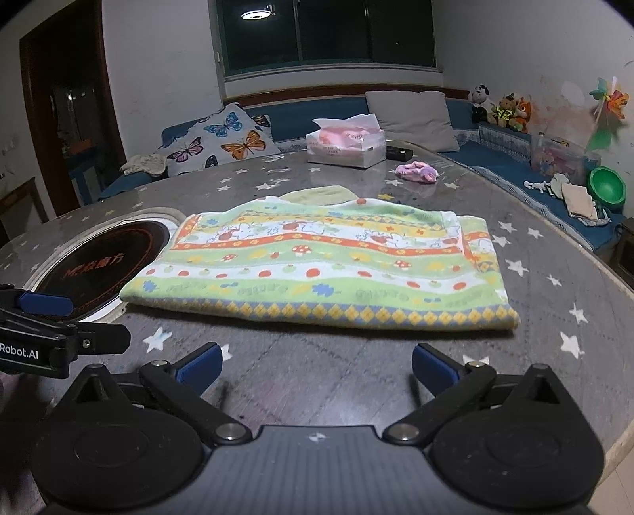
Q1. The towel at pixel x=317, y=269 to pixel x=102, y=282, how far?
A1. About 25.8 centimetres.

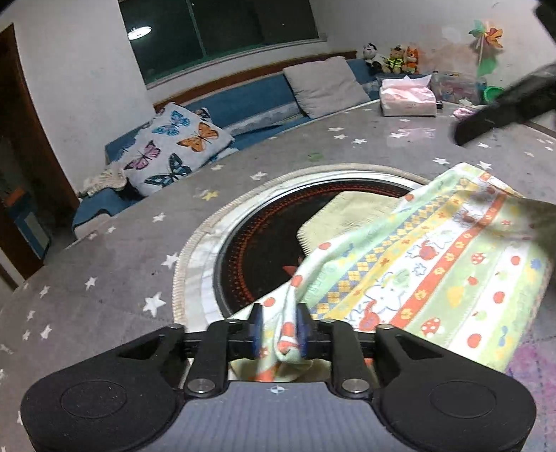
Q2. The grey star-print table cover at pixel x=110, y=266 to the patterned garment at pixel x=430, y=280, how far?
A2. About 34.6 centimetres.

